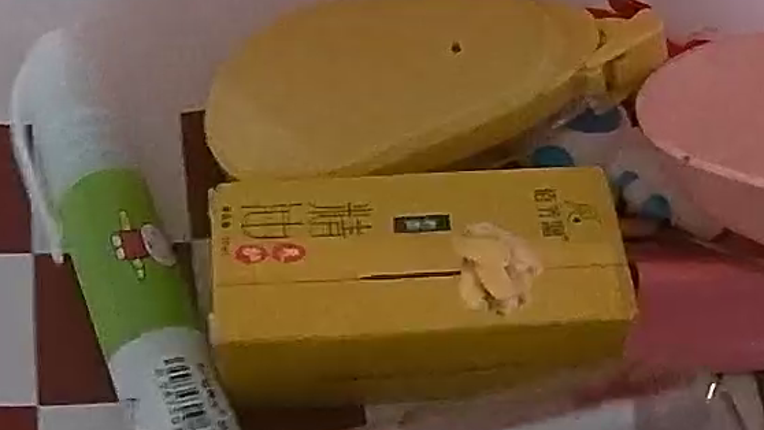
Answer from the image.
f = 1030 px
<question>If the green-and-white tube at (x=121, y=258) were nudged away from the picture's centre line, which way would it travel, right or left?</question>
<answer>left</answer>
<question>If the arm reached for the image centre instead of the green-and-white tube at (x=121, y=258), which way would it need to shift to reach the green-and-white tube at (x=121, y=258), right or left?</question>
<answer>left</answer>
